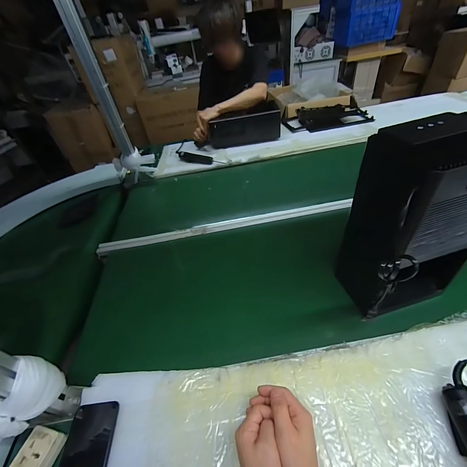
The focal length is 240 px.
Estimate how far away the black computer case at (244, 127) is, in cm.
122.8
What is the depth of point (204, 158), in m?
1.11
